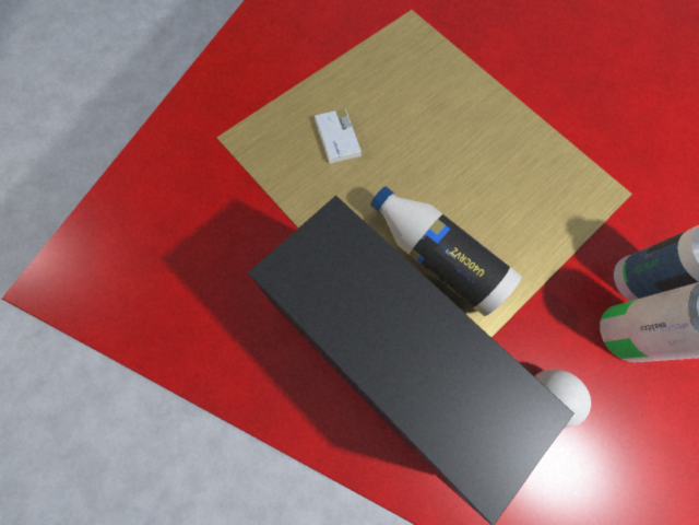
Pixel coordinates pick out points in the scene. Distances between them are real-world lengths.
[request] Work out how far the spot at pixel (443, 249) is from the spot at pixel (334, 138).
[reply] 21.0cm.
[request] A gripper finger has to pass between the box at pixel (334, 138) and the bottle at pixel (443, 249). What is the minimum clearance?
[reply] 7.0cm.
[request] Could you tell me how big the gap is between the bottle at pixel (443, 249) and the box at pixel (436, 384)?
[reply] 5.0cm.
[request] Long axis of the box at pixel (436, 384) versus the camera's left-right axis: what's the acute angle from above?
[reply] 45°.
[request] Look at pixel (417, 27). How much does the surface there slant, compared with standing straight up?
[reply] 90°.
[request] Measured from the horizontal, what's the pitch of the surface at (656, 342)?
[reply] 90°.
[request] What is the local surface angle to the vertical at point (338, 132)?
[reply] 90°.
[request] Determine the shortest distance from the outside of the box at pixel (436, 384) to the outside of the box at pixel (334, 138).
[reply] 12.0cm.
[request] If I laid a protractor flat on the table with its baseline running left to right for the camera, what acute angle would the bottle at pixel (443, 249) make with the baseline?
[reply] 42°.
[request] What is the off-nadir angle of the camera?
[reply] 18°.
